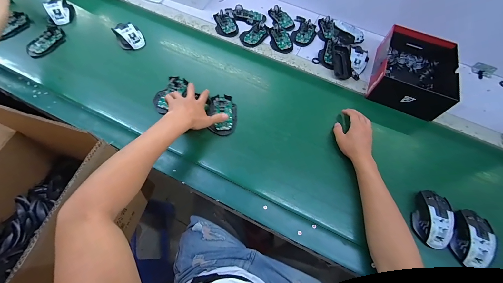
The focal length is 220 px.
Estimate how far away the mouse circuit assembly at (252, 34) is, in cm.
70.9
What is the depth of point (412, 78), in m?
0.578
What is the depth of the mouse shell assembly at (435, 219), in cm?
46.2
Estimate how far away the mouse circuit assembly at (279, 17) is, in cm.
75.3
